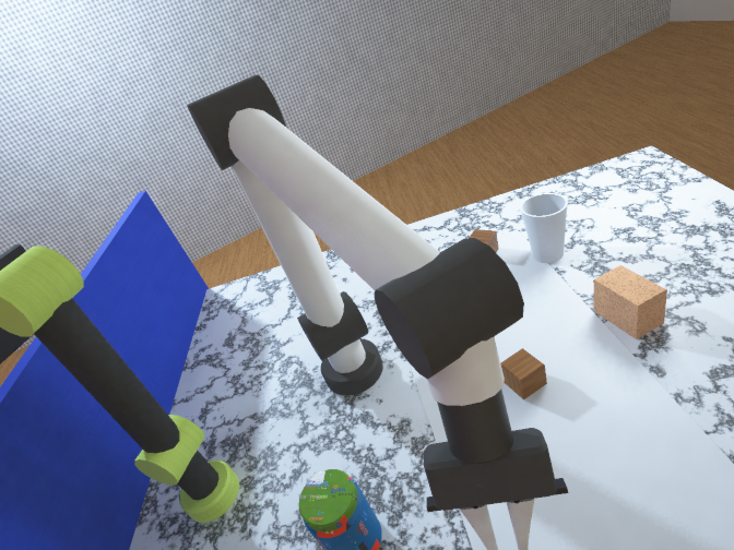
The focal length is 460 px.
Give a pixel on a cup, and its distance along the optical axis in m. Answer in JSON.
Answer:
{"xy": [545, 227], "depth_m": 0.824}

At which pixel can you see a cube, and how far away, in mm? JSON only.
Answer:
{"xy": [523, 373], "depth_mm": 651}

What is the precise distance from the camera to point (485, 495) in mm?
385

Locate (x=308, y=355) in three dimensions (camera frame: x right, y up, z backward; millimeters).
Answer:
(-111, -153, -879)

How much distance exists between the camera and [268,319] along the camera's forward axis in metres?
1.008

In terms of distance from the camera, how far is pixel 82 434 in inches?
25.46

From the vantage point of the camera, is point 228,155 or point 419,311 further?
point 228,155

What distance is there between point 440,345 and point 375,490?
0.387m

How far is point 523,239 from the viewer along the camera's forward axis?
96.0 centimetres

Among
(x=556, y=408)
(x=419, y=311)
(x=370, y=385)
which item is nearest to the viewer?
(x=419, y=311)

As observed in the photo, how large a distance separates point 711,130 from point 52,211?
3.395m

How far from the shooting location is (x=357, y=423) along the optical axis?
72.2cm

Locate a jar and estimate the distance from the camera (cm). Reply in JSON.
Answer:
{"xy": [339, 513], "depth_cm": 50.2}

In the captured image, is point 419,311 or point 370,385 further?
point 370,385

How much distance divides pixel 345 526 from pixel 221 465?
0.269 metres

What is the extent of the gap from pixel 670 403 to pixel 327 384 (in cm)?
49.4

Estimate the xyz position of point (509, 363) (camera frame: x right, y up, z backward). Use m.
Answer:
(0.205, -0.128, -0.671)

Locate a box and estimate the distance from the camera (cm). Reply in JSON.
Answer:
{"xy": [629, 301], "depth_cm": 66.6}

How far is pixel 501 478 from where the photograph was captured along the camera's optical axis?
1.245ft

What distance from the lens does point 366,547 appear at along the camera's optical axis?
539mm

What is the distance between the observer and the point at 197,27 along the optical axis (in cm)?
237.8
